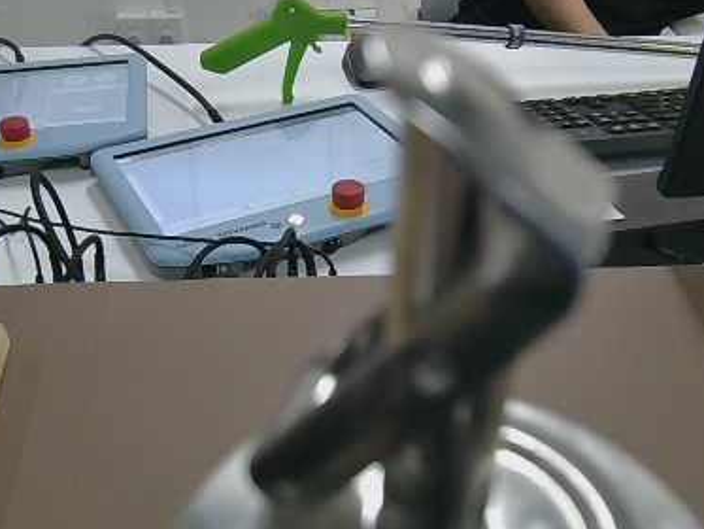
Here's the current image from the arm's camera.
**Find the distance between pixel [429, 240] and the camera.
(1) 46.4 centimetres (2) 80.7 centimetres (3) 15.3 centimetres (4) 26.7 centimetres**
(3)

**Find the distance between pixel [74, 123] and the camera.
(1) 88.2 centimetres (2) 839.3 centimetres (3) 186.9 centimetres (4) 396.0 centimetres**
(1)

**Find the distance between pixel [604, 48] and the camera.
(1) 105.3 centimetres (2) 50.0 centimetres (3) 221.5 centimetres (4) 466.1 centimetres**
(1)

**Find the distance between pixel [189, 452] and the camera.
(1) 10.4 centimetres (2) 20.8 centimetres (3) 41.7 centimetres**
(3)

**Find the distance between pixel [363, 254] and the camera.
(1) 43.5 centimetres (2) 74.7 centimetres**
(2)

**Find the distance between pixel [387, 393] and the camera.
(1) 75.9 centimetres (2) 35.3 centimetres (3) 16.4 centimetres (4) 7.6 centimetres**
(3)

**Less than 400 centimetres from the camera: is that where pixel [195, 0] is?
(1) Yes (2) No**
(1)

